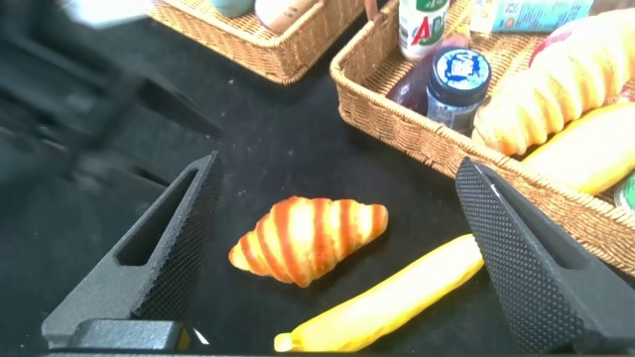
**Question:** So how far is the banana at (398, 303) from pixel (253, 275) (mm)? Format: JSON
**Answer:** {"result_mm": 145}

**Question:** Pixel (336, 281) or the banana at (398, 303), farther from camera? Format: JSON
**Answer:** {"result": "pixel (336, 281)"}

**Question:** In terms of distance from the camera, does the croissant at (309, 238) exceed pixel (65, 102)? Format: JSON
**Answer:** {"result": true}

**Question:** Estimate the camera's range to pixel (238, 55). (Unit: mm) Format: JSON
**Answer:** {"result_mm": 445}

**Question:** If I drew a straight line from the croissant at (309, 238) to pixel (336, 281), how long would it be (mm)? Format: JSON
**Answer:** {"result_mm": 56}

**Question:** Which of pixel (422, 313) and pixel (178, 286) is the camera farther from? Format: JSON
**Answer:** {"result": "pixel (422, 313)"}

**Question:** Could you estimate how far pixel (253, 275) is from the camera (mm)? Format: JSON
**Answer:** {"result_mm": 324}

